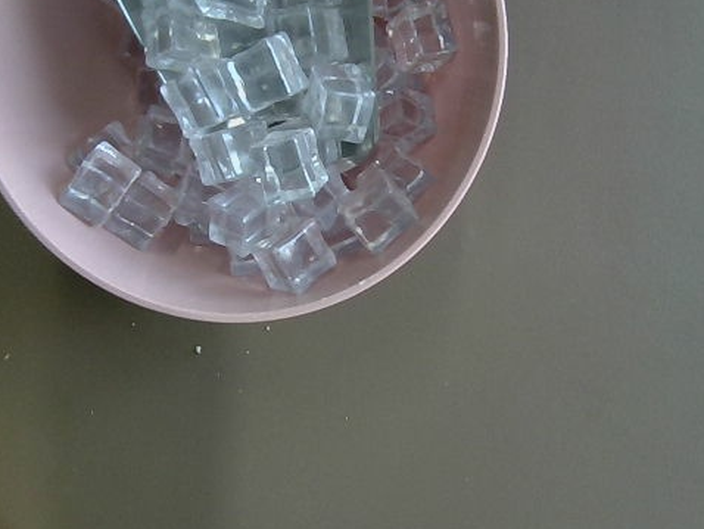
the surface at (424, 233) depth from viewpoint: 26 centimetres
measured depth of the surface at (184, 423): 36 centimetres
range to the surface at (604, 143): 35 centimetres
